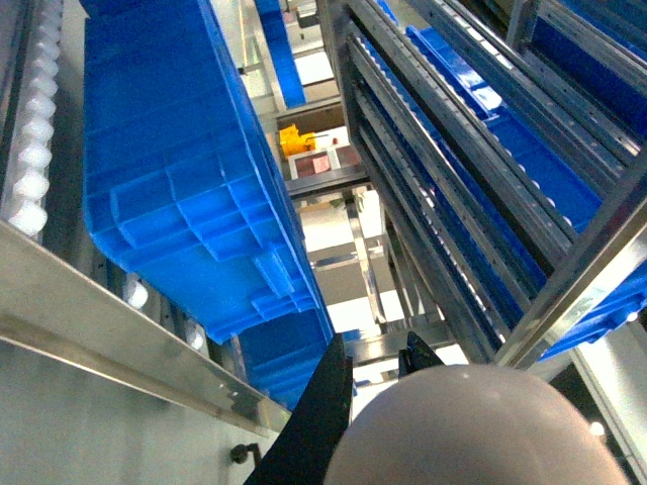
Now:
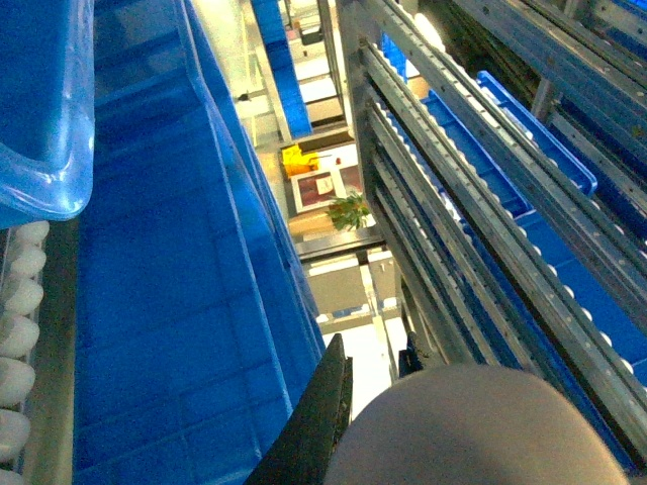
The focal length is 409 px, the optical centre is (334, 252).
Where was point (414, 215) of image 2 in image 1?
[392, 141]
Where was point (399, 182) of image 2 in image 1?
[379, 112]
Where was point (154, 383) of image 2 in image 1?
[149, 155]
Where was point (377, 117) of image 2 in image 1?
[357, 50]
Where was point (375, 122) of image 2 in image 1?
[355, 55]
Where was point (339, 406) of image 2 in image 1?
on the gripper
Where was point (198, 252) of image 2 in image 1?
[186, 79]
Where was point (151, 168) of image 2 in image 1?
[147, 31]
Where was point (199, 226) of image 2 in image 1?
[187, 65]
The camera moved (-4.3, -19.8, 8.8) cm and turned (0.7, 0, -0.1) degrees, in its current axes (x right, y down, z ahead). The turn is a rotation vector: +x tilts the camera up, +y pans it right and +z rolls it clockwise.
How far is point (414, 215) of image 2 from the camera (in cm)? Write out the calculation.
In image 1: (392, 141)
Lens distortion: small
With the camera's turn undone = (392, 141) rotated by (-0.7, 0, 0.1) degrees = (392, 146)
Disparity in y = 146 − 215 = -69 px
Pixels from centre = 146 − 252 = -106 px
Depth = (focal length × move down − pixels from centre × move ahead) / disparity = (409 × (-19.8) − (-106) × 8.8) / (-69) = (-8098.2 − (-932.8)) / (-69) = -7165.4 / (-69) = 103.8 cm
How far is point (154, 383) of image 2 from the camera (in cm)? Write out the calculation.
In image 1: (149, 155)
Lens distortion: small
With the camera's turn undone = (149, 155) rotated by (-0.7, 0, 0.1) degrees = (150, 160)
Disparity in y = 160 − 383 = -223 px
Pixels from centre = 160 − 252 = -92 px
Depth = (focal length × move down − pixels from centre × move ahead) / disparity = (409 × (-19.8) − (-92) × 8.8) / (-223) = (-8098.2 − (-809.6)) / (-223) = -7288.6 / (-223) = 32.7 cm
